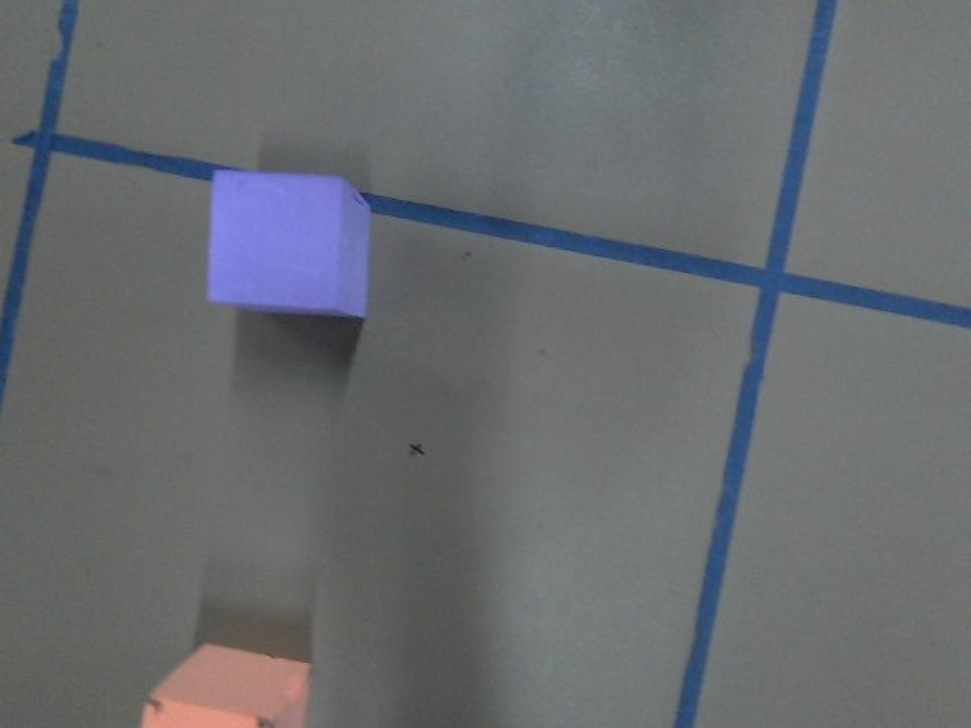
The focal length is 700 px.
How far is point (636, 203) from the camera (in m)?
0.370
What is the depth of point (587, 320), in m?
0.371
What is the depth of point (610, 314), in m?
0.371
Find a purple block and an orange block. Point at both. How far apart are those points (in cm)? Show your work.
Purple block: at (289, 234), depth ≈ 31.7 cm
Orange block: at (223, 689), depth ≈ 33.7 cm
Difference across the image ≈ 21.8 cm
Depth difference = 33.7 − 31.7 = 2.0 cm
Total distance = √(difference across the image² + depth difference²) = √(21.8² + 2.0²) = 21.9 cm
